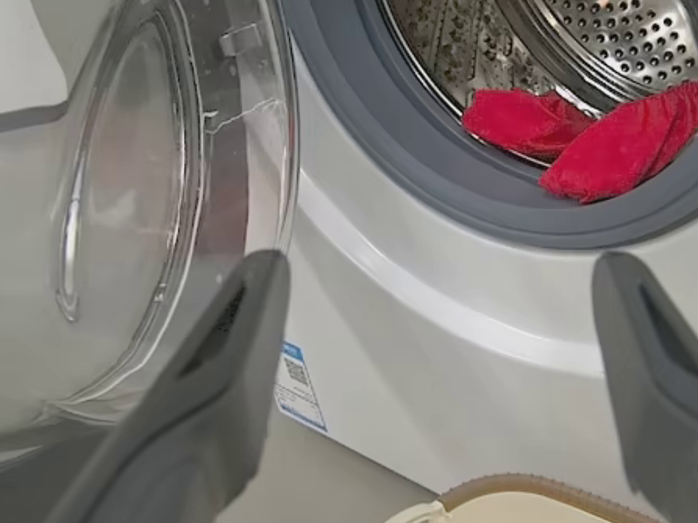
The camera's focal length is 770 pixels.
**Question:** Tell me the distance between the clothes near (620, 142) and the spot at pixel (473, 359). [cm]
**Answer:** That's roughly 17.5 centimetres.

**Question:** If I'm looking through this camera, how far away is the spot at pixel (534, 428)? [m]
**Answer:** I'd say 0.509 metres.

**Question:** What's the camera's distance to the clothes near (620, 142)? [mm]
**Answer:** The clothes near (620, 142) sits about 421 millimetres away.

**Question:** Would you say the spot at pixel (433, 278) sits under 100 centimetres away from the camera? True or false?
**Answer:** True

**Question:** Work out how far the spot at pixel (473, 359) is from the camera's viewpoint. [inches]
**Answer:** Depth: 20.2 inches.

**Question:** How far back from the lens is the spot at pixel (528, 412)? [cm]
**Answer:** The camera is 50.5 centimetres from the spot at pixel (528, 412).

